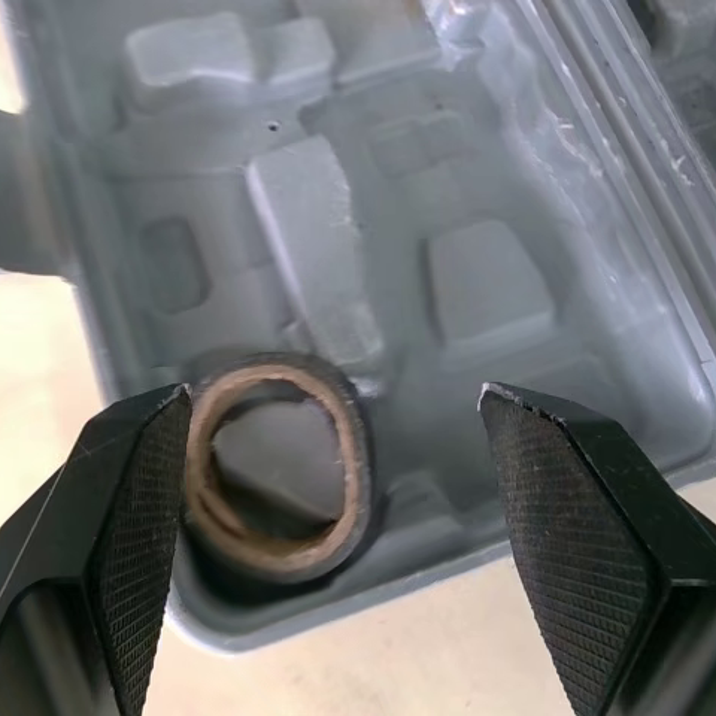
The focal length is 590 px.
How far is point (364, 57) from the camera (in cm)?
15.0
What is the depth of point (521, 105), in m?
0.142
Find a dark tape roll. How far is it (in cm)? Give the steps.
Pixel: (276, 560)
Opposite edges: (279, 354), (279, 582)
Size in the image = 582 - 354 = 228 px
Real size ≈ 4.6 cm
Depth = focal length × real size / size in the image = 590 × 4.6 / 228 = 11.9 cm
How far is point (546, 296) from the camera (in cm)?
13.2
